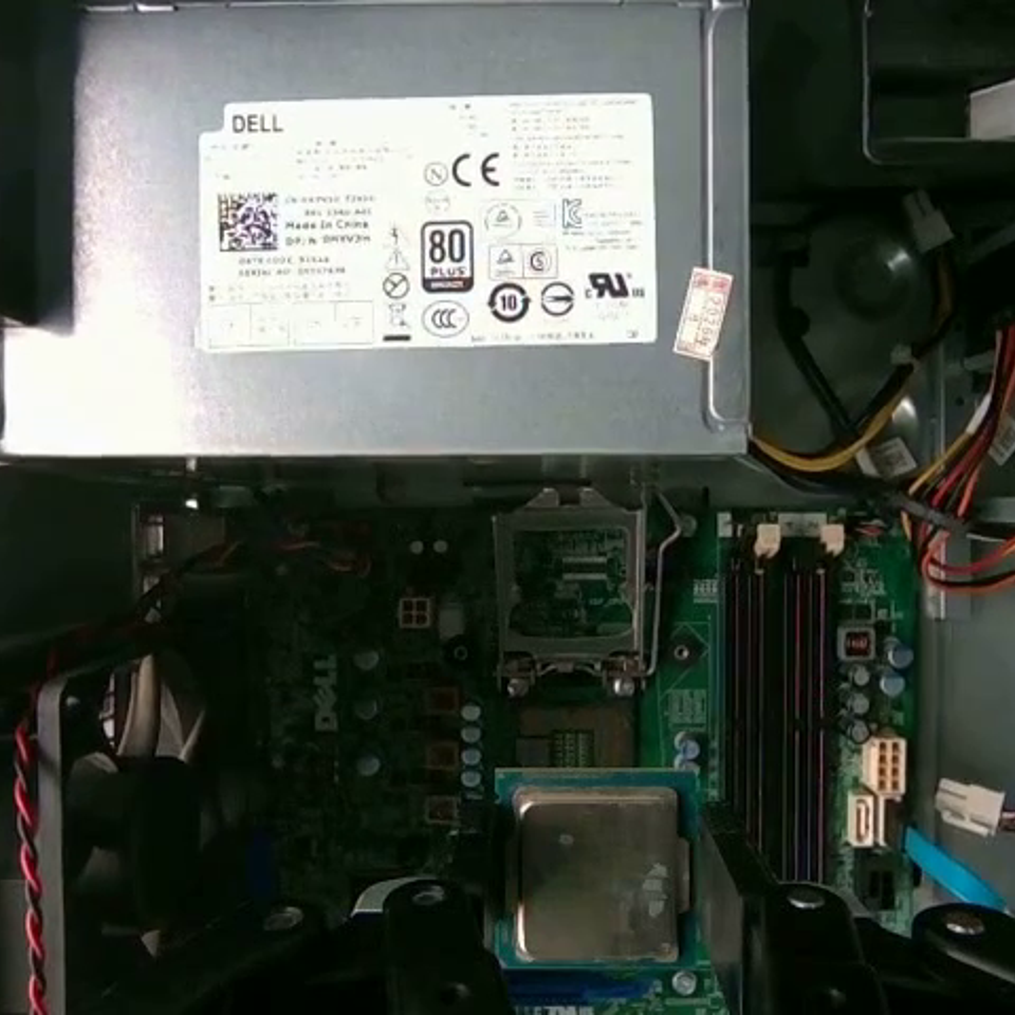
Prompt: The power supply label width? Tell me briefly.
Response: Best guess: 0.042 m.

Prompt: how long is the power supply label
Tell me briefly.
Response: I'd put the power supply label at 0.077 m.

